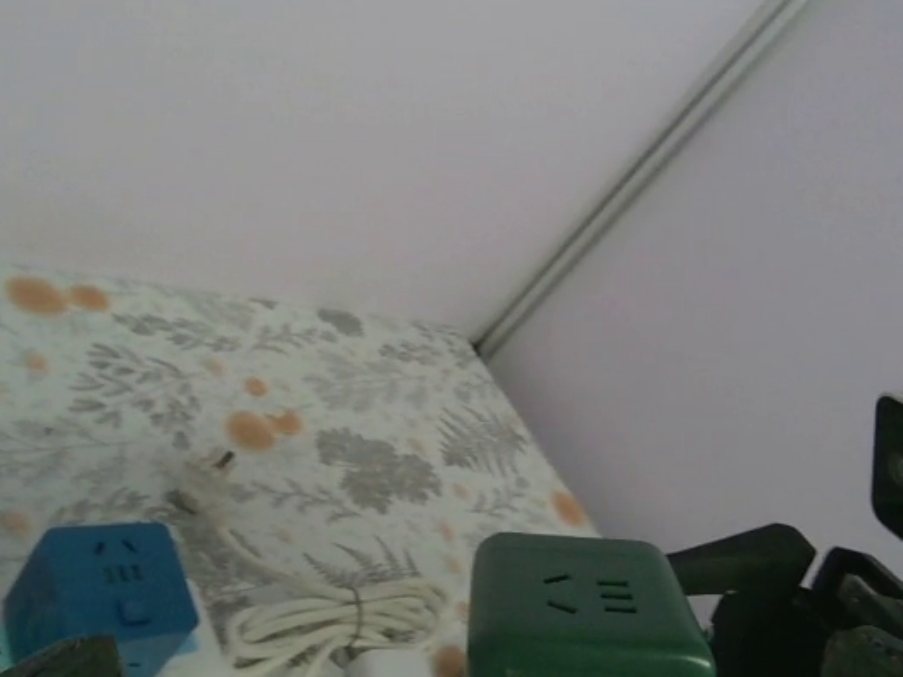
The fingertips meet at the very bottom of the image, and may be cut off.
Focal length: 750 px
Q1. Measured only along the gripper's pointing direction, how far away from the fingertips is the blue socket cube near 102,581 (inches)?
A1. Roughly 7.4 in ahead of the tips.

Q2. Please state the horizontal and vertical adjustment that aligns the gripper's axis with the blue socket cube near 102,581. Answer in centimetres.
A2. Go 15.8 cm to the left and 13.6 cm down.

